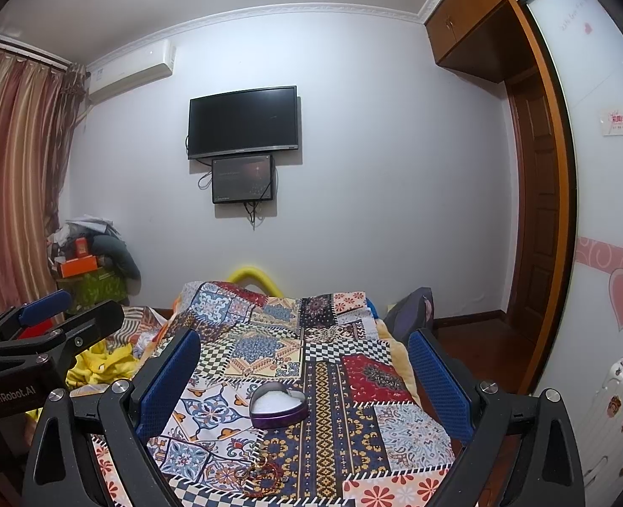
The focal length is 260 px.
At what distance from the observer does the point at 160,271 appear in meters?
1.688

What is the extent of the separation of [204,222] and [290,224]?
582 mm

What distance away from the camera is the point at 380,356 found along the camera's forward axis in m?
0.650

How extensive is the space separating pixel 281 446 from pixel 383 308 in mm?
1564

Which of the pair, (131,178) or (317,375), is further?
(131,178)

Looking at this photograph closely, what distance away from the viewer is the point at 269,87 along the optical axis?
1421mm

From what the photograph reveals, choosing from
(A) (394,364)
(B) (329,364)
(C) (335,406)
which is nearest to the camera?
(C) (335,406)

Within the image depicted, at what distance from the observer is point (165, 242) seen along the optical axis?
65.09 inches

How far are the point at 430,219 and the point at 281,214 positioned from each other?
3.327ft

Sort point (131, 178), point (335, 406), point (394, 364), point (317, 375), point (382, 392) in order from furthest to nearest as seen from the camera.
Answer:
point (131, 178), point (394, 364), point (317, 375), point (382, 392), point (335, 406)

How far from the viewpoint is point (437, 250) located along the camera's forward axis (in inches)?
67.06

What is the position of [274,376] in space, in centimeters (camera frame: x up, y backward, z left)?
(-25.7, -50.3, 7.6)

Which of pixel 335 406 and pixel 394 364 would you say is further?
pixel 394 364

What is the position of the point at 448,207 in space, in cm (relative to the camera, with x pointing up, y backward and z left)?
(32.5, -164.9, -97.1)

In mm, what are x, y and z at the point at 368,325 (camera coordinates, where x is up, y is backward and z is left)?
(-249, -870, -199)

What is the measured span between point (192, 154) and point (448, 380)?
1.765 metres

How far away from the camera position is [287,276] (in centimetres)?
171.3

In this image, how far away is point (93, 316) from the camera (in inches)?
3.94

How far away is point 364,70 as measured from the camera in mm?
1465

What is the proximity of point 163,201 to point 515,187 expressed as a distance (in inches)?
105.74

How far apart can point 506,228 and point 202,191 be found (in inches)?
91.14

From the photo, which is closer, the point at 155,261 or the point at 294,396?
the point at 294,396

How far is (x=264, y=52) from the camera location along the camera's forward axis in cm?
142.7
